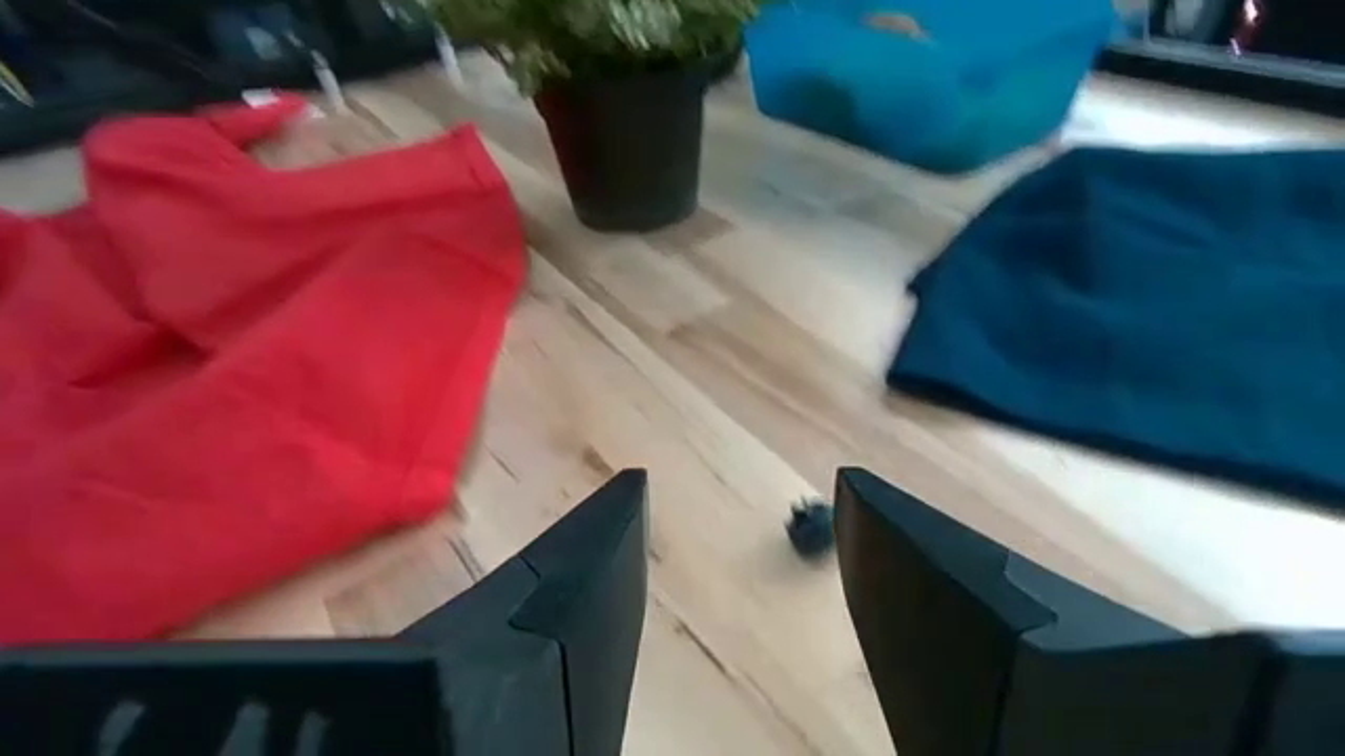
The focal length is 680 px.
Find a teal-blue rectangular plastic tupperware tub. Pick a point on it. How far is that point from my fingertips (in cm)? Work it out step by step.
Where the fingertips would meet: at (752, 495), depth ≈ 10.9 cm
Teal-blue rectangular plastic tupperware tub: at (946, 95), depth ≈ 33.5 cm
Ahead = object depth − fingertip depth = 33.5 − 10.9 = 22.6 cm
Right of the fingertips ≈ 11.8 cm
Down from the fingertips ≈ -15.8 cm
Straight-line distance = √(ahead² + right² + down²) = √(22.6² + 11.8² + (-15.8)²) = 30.0 cm
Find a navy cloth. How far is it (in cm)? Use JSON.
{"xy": [1127, 326], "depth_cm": 24.2}
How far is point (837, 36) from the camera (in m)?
0.37
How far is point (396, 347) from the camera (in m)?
0.23
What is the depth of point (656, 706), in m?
0.16
